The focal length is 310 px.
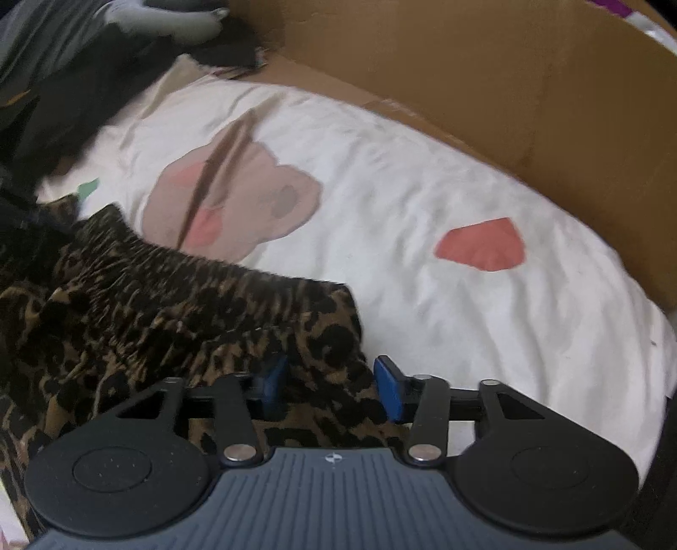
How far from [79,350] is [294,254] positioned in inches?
6.64

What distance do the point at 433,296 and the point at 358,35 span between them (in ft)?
1.23

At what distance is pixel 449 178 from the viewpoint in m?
0.25

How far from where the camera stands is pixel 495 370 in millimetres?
165

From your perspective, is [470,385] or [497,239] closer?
[470,385]

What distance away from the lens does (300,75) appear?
16.80 inches

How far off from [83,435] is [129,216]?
26.8 cm

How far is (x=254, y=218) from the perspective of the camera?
9.33 inches

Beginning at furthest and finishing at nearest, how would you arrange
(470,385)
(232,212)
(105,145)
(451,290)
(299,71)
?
(299,71)
(105,145)
(232,212)
(451,290)
(470,385)

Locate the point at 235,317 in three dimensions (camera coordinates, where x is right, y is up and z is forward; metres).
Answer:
(-0.056, -0.016, 0.173)

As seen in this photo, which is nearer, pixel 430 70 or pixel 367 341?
pixel 367 341

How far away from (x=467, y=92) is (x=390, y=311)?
249 mm

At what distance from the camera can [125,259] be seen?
20.4 cm

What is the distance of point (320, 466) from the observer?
0.05 metres

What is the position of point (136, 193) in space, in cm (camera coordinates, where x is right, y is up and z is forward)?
(-20.4, 9.7, 26.6)

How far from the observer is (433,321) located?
18.7 cm

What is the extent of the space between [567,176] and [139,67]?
592mm

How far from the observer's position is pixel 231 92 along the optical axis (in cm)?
36.2

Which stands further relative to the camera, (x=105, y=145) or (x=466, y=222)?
(x=105, y=145)

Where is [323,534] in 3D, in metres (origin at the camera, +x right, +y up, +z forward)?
(-0.002, -0.037, 0.037)

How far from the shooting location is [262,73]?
444mm

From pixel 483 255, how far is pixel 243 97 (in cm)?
35.6

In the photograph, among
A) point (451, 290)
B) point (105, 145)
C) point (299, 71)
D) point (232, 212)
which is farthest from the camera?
point (299, 71)
